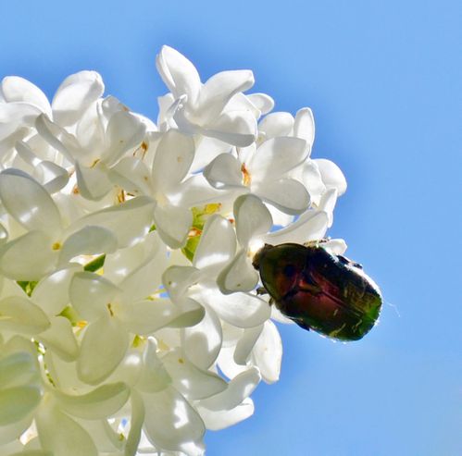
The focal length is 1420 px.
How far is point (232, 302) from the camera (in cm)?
18.9
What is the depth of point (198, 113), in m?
0.199
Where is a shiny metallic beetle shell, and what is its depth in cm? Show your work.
Position in the image: (319, 289)
Edge pixels: (255, 254), (375, 321)
Apparent size = √((375 − 255)² + (321 − 254)²) = 137 px
Actual size ≈ 1.8 cm
Distance from the camera = focal length × actual size ÷ apparent size = 1420 × 1.8 ÷ 137 = 18.7 cm
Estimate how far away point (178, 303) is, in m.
0.179
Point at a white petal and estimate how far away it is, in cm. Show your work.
Position in the image: (123, 219)
Edge pixels: (69, 228), (152, 215)
Apparent size = √((152 − 69)² + (228 − 215)²) = 84 px
Actual size ≈ 1.1 cm
Distance from the camera = focal length × actual size ÷ apparent size = 1420 × 1.1 ÷ 84 = 18.6 cm
